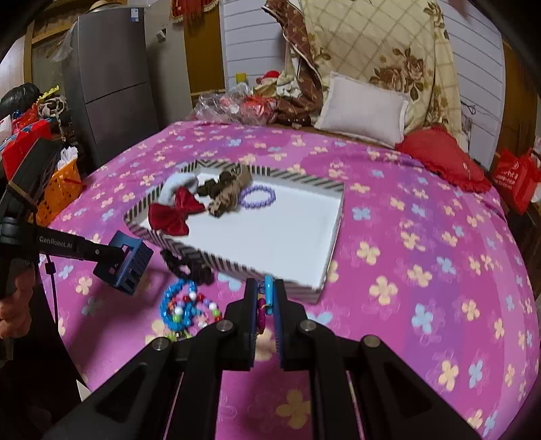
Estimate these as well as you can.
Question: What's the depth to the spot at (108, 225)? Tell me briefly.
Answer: Somewhere near 13.7 inches.

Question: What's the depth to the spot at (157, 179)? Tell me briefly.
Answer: Somewhere near 18.7 inches.

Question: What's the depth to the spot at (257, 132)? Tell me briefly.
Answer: Somewhere near 28.0 inches.

